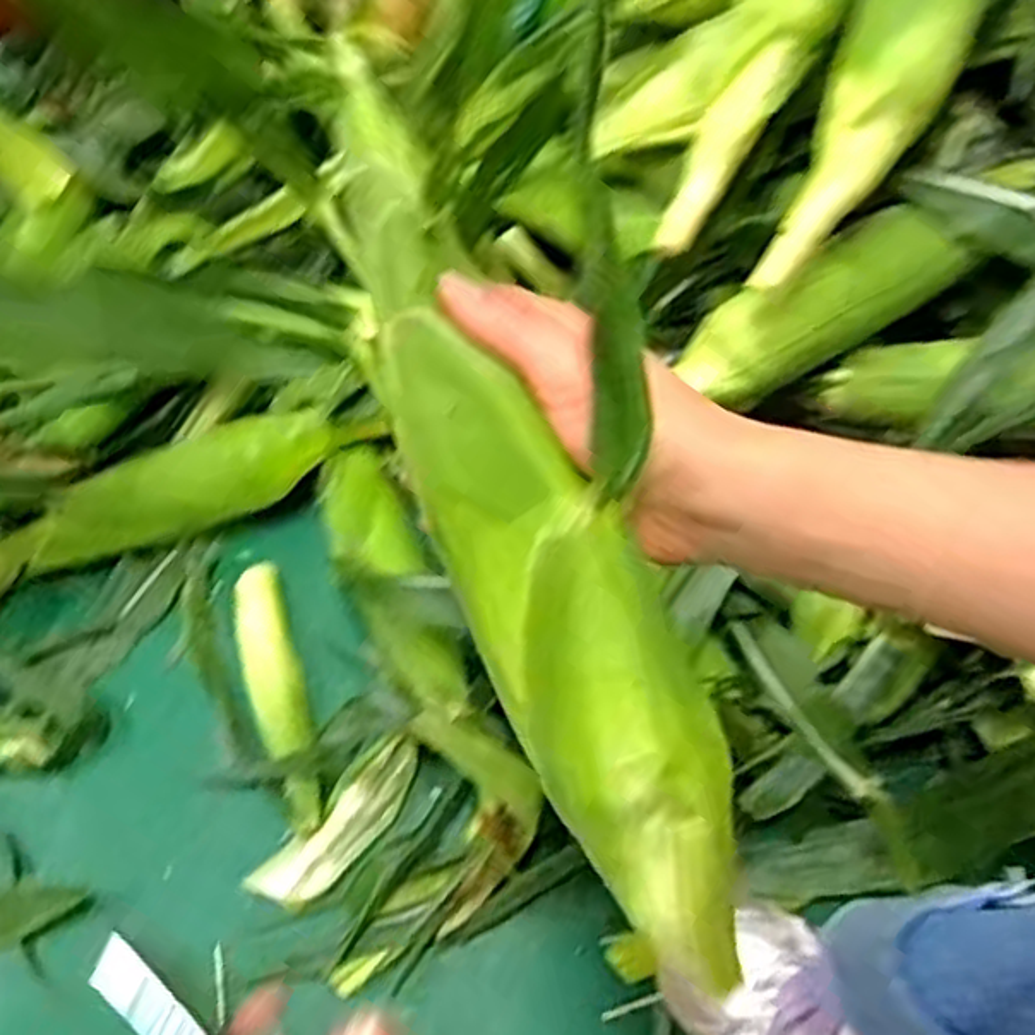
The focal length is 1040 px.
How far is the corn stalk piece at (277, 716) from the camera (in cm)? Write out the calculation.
Edges: (245, 570), (312, 832)
Physical span ≈ 19.0 cm
Span in the image = √((312 - 245)² + (832 - 570)²) = 270 px
Depth = focal length × physical span / span in the image = 1040 × 19.0 / 270 = 73.2 cm
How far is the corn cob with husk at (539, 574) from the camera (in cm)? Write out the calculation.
Edges: (333, 36), (739, 980)
Physical span ≈ 33.3 cm
Span in the image = √((739 - 333)² + (980 - 36)²) = 1028 px
Depth = focal length × physical span / span in the image = 1040 × 33.3 / 1028 = 33.7 cm
